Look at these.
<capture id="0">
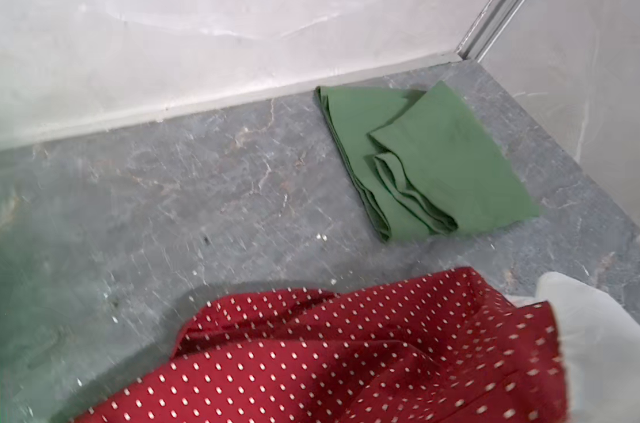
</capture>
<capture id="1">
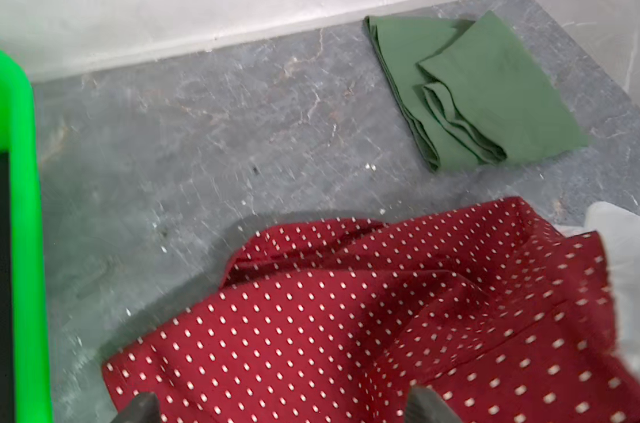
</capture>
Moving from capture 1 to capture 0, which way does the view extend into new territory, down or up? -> up
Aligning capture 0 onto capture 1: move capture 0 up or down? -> up
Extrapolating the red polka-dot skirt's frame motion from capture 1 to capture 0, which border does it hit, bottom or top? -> bottom
